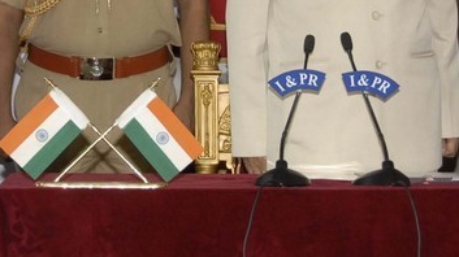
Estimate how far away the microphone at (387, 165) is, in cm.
335.2
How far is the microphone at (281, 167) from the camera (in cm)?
334.2
